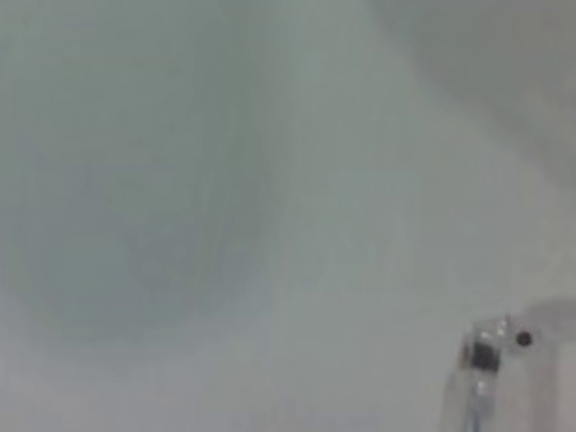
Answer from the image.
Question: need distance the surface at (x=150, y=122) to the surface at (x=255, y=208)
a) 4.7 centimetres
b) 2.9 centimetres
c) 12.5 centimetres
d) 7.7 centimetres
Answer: b

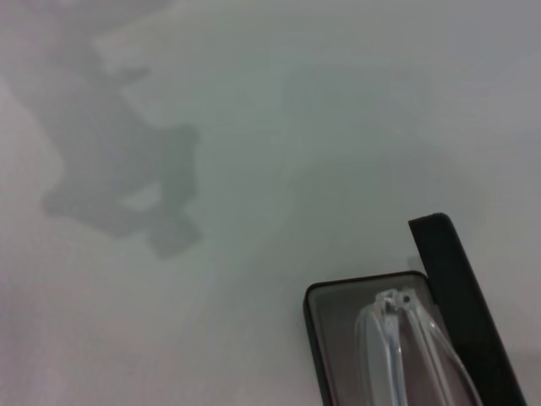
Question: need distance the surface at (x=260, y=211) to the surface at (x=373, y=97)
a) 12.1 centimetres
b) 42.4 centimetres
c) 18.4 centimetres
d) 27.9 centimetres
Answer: a

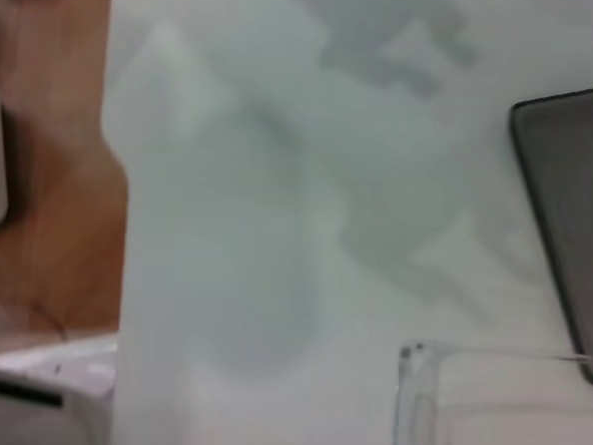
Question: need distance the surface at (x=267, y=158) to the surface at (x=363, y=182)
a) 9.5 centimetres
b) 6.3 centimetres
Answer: b

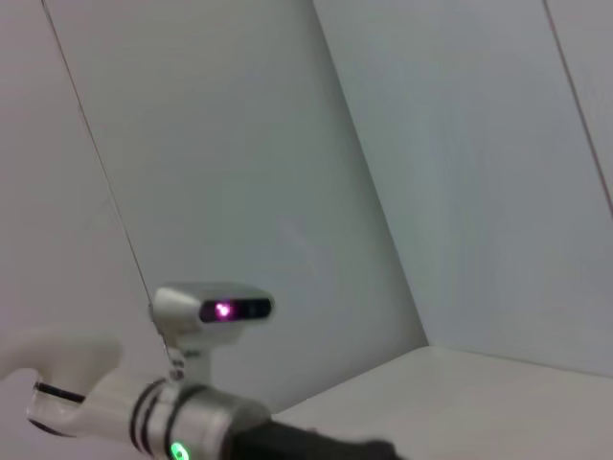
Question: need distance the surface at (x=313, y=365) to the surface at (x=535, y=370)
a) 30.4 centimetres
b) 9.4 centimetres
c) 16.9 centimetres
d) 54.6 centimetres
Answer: a

